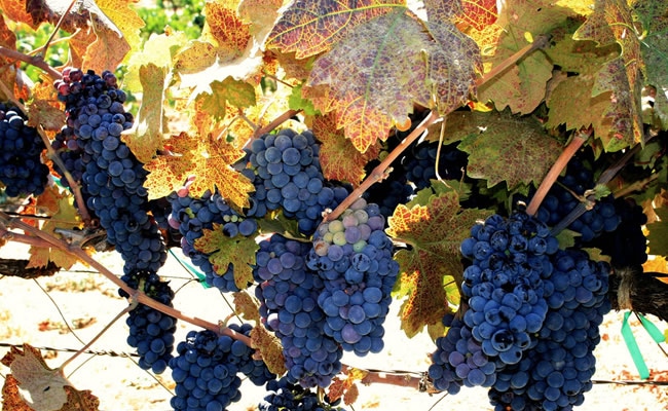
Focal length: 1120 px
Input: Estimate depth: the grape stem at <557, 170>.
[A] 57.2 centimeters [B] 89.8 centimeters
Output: [B] 89.8 centimeters
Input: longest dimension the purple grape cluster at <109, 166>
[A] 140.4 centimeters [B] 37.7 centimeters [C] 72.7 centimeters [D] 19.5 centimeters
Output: [D] 19.5 centimeters
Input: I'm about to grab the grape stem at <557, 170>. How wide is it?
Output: 0.8 centimeters
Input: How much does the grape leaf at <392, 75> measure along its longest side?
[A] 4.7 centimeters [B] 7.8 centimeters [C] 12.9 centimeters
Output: [C] 12.9 centimeters
